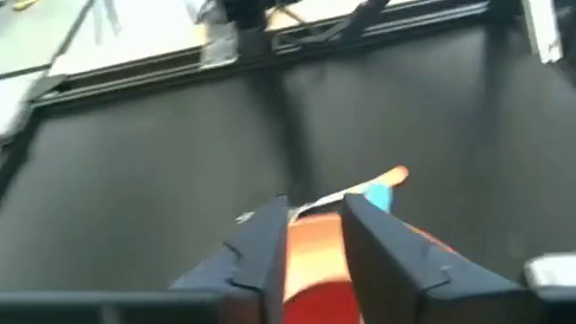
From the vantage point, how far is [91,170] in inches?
19.32

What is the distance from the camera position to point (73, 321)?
0.04 metres

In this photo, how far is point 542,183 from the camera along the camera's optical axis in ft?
1.20

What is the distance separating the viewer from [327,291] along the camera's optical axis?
0.27 metres

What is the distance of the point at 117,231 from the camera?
42.0 cm

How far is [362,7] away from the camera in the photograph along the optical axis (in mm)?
531

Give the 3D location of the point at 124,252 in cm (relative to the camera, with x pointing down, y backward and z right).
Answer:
(9.4, -40.0, -17.1)

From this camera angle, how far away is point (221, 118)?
0.51 metres

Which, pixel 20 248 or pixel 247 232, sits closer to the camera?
pixel 247 232

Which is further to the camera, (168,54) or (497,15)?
(168,54)

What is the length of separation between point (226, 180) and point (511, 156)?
0.30 meters

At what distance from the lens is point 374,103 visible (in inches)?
18.74

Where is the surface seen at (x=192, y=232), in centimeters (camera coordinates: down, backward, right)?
(7.3, -40.1, -10.0)

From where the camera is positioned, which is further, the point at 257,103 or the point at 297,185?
the point at 257,103

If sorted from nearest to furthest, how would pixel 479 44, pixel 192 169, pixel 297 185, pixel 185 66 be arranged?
pixel 297 185, pixel 192 169, pixel 479 44, pixel 185 66

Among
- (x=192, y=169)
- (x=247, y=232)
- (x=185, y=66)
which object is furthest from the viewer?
(x=185, y=66)

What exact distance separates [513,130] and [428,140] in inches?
3.50

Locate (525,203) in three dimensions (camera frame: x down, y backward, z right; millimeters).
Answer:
(38, -355, 219)

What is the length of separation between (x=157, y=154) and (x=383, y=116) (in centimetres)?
28.7

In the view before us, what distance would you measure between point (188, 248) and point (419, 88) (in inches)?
13.17

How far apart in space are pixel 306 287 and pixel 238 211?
160mm

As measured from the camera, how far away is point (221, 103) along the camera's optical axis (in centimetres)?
53.1

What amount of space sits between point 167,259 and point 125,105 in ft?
0.95
